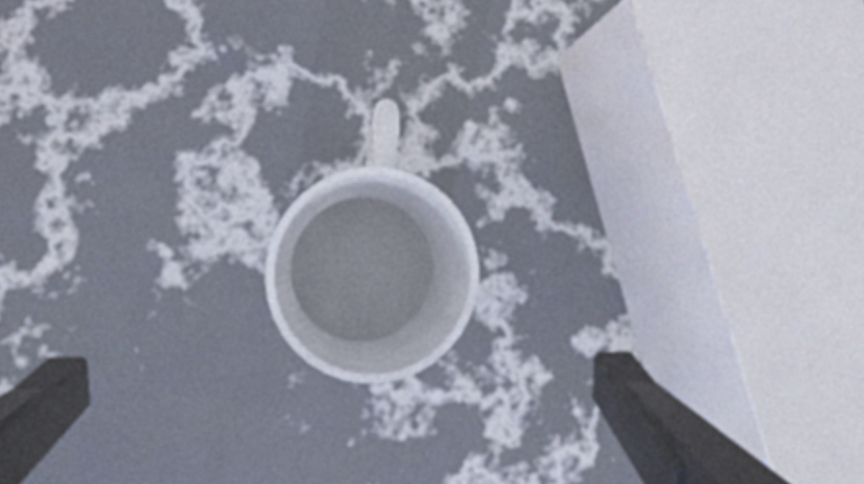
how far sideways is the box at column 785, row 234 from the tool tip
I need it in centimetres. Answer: Should be 17.5 centimeters to the right.
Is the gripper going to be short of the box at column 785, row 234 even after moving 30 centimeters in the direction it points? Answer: no
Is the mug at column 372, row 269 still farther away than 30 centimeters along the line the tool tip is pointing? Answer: no
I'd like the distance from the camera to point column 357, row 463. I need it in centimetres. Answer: That's 30.3 centimeters.
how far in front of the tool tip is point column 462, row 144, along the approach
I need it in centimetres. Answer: Roughly 21.0 centimeters ahead of the tips.
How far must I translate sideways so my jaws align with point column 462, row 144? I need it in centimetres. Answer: It comes to 4.9 centimeters to the right.
